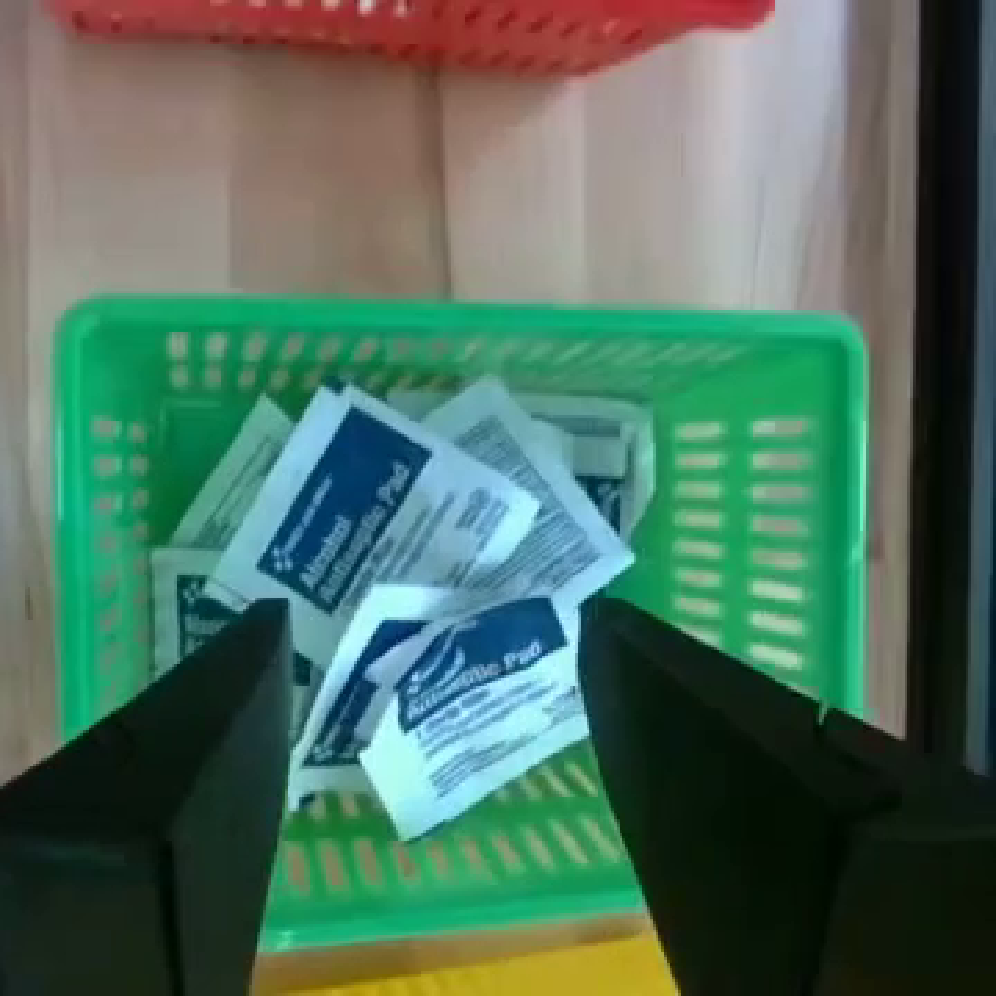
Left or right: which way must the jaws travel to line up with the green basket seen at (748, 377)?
right
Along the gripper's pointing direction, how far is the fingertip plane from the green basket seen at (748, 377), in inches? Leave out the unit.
3.8
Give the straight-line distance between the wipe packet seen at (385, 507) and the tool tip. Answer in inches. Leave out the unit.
2.6
